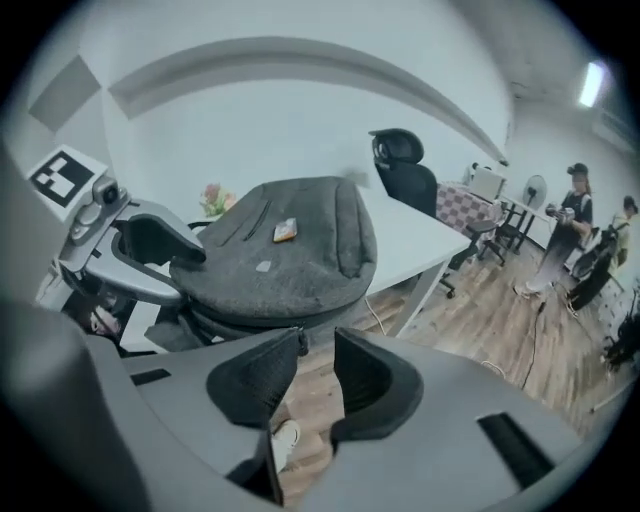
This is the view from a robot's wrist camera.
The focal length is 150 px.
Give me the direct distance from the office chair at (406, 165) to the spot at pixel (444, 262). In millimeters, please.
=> 428 mm
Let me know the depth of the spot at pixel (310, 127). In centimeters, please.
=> 66.5 cm
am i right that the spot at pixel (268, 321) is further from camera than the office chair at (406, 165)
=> no
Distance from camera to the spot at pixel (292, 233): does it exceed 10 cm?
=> yes
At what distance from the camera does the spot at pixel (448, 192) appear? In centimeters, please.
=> 115.2 cm
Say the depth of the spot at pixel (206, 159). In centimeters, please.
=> 55.9 cm
